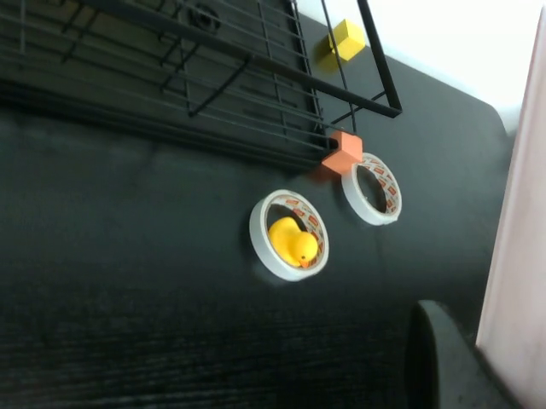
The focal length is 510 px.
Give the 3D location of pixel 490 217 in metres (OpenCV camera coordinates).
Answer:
(0.379, 0.010, 0.891)

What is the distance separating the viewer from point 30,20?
448 millimetres

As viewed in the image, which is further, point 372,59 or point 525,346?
point 372,59

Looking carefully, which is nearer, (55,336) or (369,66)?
(55,336)

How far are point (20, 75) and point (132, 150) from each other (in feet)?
0.359

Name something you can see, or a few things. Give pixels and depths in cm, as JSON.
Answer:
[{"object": "rubber duck", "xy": [293, 240], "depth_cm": 52.6}, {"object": "orange block", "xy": [345, 150], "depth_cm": 63.0}]

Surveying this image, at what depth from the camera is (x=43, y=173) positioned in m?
0.416

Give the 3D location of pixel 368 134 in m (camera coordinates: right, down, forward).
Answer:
(0.144, -0.115, 0.759)

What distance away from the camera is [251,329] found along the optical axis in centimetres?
47.7

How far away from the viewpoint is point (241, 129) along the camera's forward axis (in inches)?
22.50

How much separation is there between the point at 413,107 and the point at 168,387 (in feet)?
2.181

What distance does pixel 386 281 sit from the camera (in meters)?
0.631

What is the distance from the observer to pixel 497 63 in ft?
3.176

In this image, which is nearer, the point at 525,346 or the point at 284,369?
the point at 525,346

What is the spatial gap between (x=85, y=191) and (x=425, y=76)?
2.422 ft

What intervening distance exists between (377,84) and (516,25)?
0.882 feet

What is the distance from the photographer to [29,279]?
0.375 metres

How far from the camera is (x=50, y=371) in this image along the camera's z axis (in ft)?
1.173
